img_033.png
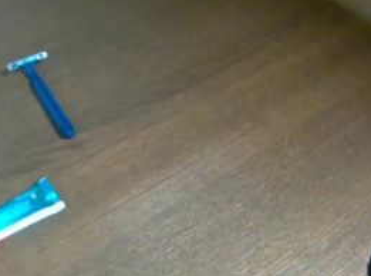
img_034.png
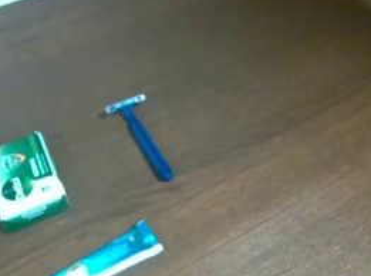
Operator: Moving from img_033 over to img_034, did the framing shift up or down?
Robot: up
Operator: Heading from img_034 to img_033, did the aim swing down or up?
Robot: down
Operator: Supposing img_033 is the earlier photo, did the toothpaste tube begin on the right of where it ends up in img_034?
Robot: no
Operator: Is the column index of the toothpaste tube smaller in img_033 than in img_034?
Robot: yes
